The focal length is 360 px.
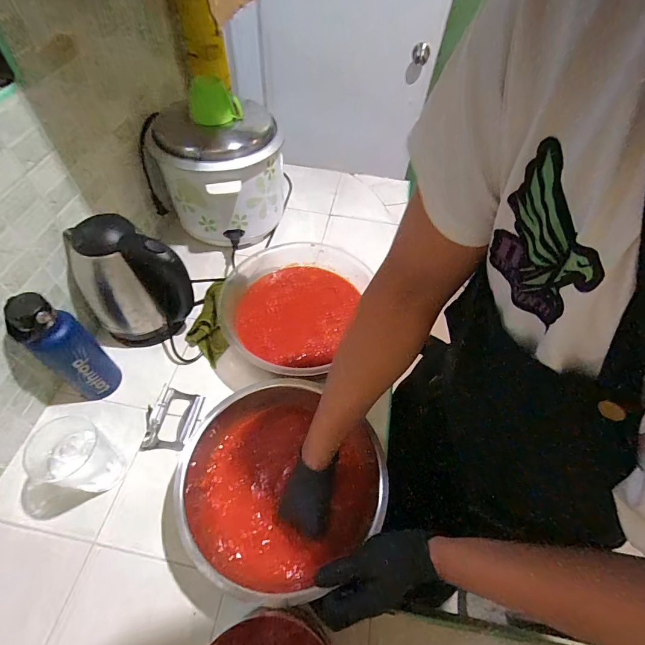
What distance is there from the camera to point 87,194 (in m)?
0.636

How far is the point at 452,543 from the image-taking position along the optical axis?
16.55 inches

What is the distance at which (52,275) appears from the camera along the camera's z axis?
0.584 meters

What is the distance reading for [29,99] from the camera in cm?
49.1

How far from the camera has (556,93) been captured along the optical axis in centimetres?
17.6

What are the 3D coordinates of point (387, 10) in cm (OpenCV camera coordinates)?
(19.3, -91.9, 106.4)

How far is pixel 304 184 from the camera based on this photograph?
101.8 cm

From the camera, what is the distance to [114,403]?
25.00 inches

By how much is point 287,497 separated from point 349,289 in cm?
39.7

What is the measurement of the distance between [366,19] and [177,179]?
2.569 feet

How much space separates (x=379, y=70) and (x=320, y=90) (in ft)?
0.780

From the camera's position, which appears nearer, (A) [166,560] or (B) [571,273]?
(B) [571,273]

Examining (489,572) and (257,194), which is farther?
(257,194)

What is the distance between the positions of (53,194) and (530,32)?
64.8 cm

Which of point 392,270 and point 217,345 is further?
point 217,345

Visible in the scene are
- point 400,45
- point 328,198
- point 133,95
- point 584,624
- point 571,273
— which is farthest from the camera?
point 400,45

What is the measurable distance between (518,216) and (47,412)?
0.736 meters

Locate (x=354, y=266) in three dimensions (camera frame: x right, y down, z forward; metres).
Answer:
(0.067, -0.118, 0.756)

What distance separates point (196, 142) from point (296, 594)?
2.925ft

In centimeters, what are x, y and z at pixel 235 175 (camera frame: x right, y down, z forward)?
(-16.9, -28.5, 70.1)

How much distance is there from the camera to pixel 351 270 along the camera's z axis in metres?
0.756

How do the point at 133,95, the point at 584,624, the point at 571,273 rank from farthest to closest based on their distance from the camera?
the point at 133,95, the point at 584,624, the point at 571,273

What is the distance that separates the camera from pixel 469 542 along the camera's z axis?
16.58 inches
